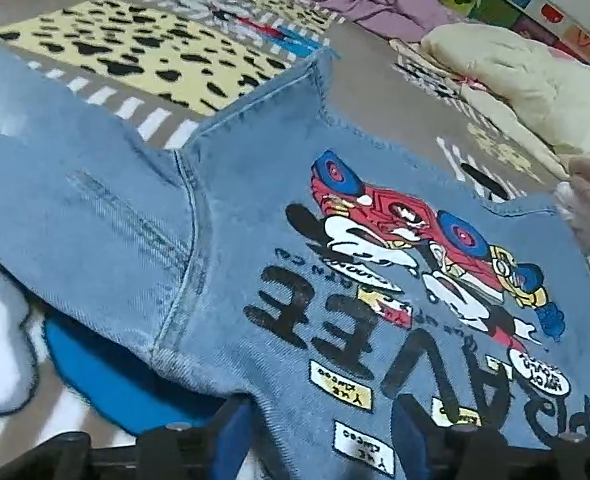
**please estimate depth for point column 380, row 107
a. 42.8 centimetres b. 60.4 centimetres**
b

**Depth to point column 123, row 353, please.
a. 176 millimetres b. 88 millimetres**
a

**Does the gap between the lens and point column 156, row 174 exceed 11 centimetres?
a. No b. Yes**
b

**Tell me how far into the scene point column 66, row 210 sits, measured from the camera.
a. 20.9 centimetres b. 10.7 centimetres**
a

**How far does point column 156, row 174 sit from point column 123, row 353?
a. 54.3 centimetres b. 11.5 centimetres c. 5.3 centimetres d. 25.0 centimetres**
b

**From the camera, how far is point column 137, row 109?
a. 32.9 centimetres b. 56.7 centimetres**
a

